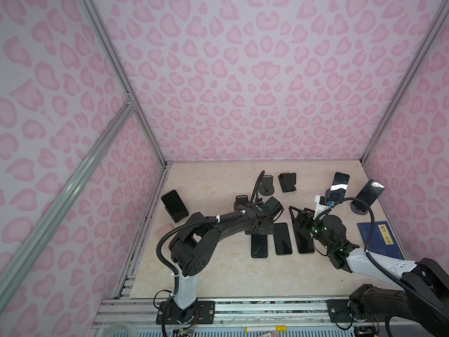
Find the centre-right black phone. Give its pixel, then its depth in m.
(282, 237), 0.929 m
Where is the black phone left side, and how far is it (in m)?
(174, 206), 0.923 m
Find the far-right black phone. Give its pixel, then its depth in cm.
(370, 192), 94.2 cm
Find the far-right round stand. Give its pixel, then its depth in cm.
(356, 210), 102.6 cm
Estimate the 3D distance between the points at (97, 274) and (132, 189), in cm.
36.9
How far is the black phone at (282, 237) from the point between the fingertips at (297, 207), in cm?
16.6
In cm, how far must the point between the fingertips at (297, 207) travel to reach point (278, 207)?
13.1
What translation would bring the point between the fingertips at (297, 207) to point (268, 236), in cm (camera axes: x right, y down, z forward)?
-11.4, 13.3, 6.3
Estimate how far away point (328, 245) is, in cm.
69.2
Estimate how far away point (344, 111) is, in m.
1.03
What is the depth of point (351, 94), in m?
0.97
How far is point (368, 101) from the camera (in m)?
0.99
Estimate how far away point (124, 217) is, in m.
0.92
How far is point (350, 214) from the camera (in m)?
1.01
